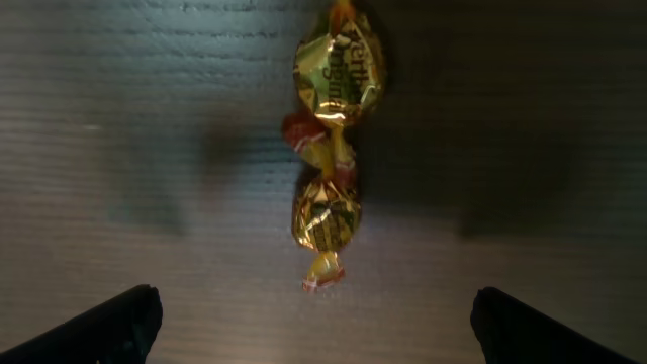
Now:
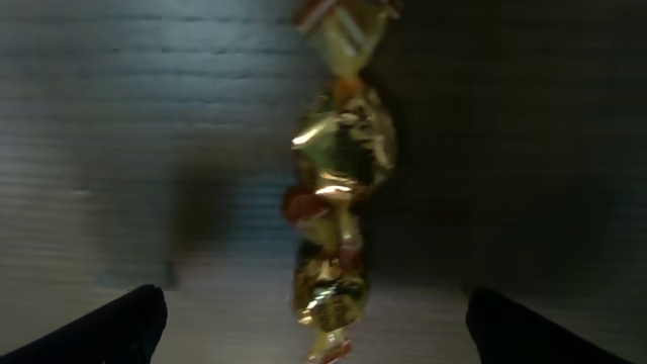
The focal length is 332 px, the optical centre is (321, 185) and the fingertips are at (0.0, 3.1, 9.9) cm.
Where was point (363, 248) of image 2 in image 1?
[356, 173]
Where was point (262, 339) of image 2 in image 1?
[264, 270]
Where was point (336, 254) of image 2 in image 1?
[331, 177]
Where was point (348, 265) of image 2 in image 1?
[342, 185]
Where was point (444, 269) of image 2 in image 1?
[432, 198]
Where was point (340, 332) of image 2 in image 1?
[334, 258]
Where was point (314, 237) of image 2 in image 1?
[312, 160]
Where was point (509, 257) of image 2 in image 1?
[491, 187]
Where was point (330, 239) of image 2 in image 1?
[326, 163]
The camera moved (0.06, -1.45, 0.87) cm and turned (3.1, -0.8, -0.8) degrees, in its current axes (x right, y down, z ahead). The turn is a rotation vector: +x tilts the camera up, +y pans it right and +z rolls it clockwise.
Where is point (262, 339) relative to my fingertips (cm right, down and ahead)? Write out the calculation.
Same point in image 1: (264, 270)
Lens distortion: small
With the camera's turn undone = (264, 270) rotated by (-3.1, 0.8, 0.8) degrees = (267, 288)
Parallax in y = 288 - 339 = -51 px
Pixels from centre = 288 - 185 = 103 px
Depth = (focal length · move down - pixels from centre · move ahead) / parallax = (332 · (-1.45) - 103 · 0.87) / (-51) = (-481.4 - 89.61) / (-51) = -571.01 / (-51) = 11.2 cm
Right of the camera = (x - centre x) · depth / focal length = (262 - 321) · 11.2 / 332 = -2.0 cm
Down from the camera = (y - centre y) · depth / focal length = (339 - 185) · 11.2 / 332 = 5.2 cm
Offset = (right, down, depth) - fingertips = (-2.0, 5.2, 11.2) - (0.0, 3.1, 9.9) = (-2.0, 2.1, 1.3) cm
Between the fingers? no
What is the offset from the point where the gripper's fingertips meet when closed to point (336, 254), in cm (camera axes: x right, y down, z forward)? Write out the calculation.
Same point in image 1: (331, 177)
Lens distortion: small
With the camera's turn undone = (331, 177) rotated by (-3.1, 0.8, 0.8) degrees = (336, 195)
Parallax in y = 195 - 254 = -59 px
Pixels from centre = 195 - 185 = 10 px
Depth = (focal length · move down - pixels from centre · move ahead) / parallax = (332 · (-1.45) - 10 · 0.87) / (-59) = (-481.4 - 8.7) / (-59) = -490.1 / (-59) = 8.3 cm
Right of the camera = (x - centre x) · depth / focal length = (336 - 321) · 8.3 / 332 = 0.4 cm
Down from the camera = (y - centre y) · depth / focal length = (254 - 185) · 8.3 / 332 = 1.7 cm
Offset = (right, down, depth) - fingertips = (0.4, 1.7, 8.3) - (0.0, 3.1, 9.9) = (0.4, -1.4, -1.6) cm
Between the fingers? no
